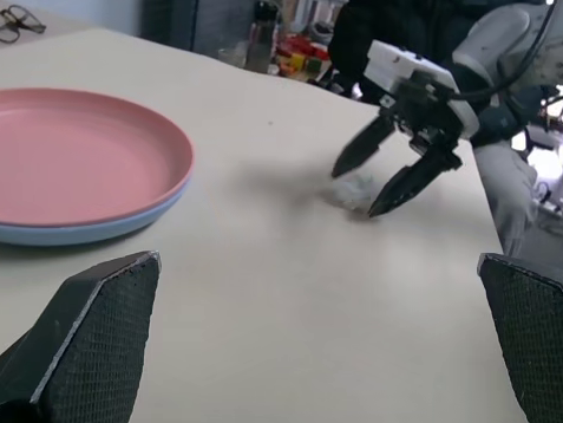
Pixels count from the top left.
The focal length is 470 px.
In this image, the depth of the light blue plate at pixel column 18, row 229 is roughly 9.8 in.
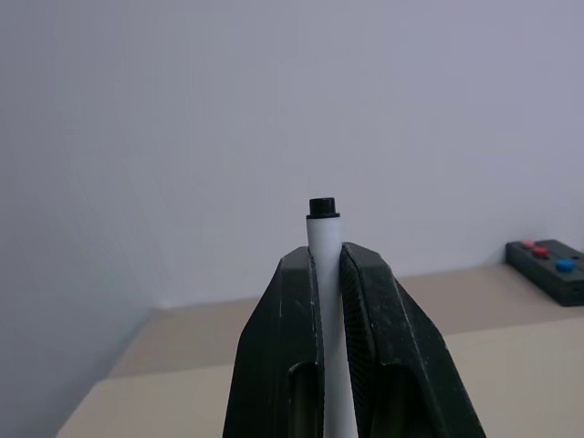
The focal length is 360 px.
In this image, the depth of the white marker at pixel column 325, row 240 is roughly 3.7 in.
